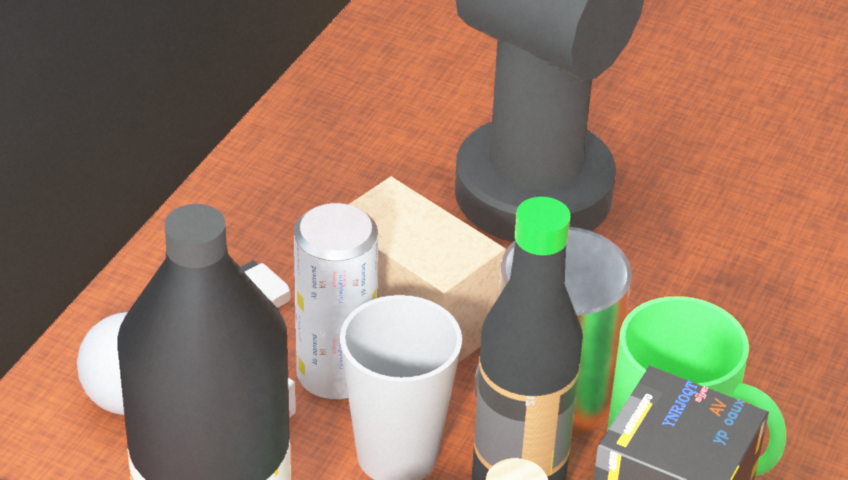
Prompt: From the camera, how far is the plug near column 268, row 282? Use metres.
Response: 1.36 m or so.

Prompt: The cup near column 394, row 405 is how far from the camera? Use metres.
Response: 1.18 m.

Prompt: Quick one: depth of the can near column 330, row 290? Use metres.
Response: 1.22 m.

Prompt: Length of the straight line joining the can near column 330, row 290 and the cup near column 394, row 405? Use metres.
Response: Approximately 0.09 m.

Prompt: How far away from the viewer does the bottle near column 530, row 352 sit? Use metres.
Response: Approximately 1.13 m.

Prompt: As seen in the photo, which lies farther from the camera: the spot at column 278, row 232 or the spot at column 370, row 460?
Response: The spot at column 278, row 232 is the farther one.

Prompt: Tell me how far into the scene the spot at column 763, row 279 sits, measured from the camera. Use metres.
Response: 1.40 m or so.

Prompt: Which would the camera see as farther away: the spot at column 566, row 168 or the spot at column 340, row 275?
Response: That's the spot at column 566, row 168.

